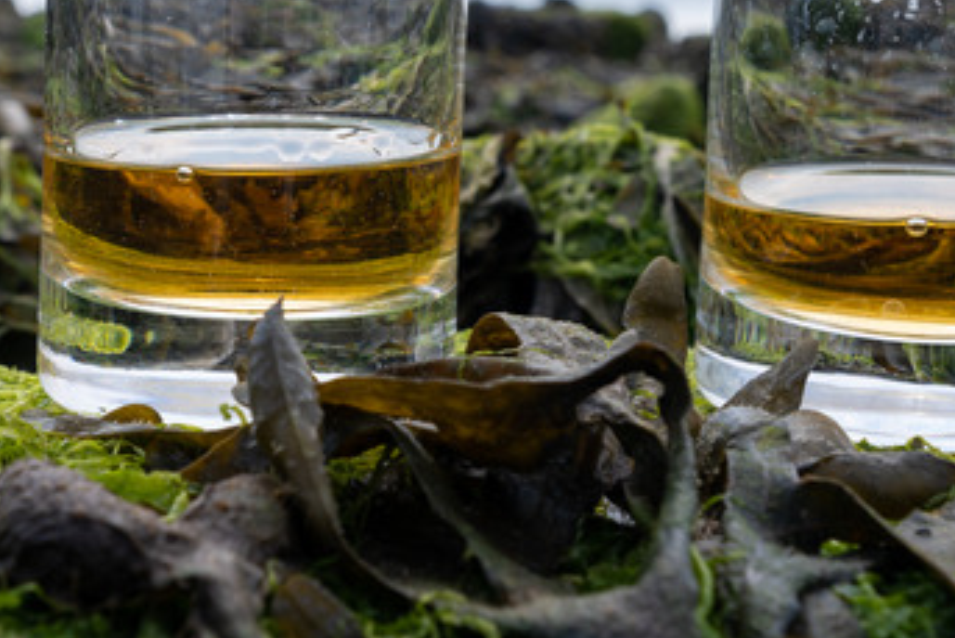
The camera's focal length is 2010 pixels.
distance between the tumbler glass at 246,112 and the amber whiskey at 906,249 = 13 cm
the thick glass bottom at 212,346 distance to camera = 37 cm
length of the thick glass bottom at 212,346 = 8 cm
